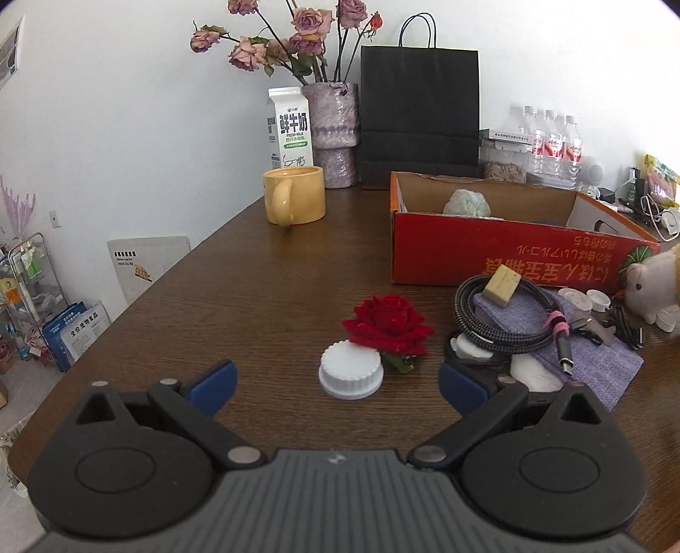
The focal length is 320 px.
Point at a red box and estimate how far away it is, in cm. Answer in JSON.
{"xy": [502, 253], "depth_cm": 26.1}
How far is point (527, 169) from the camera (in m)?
0.624
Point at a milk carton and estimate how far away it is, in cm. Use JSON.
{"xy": [290, 128], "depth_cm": 57.6}
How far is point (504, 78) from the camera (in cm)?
57.8
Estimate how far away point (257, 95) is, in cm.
69.5
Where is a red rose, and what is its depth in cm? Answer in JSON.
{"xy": [388, 322], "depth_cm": 20.1}
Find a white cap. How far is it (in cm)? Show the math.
Position in the image: (351, 369)
Endpoints: (320, 362), (381, 382)
Apparent span = √((381 − 320)² + (382 − 362)²) = 64 px
True span ≈ 4.0 cm
Depth = focal length × true span ÷ apparent span = 320 × 4.0 ÷ 64 = 20.0 cm
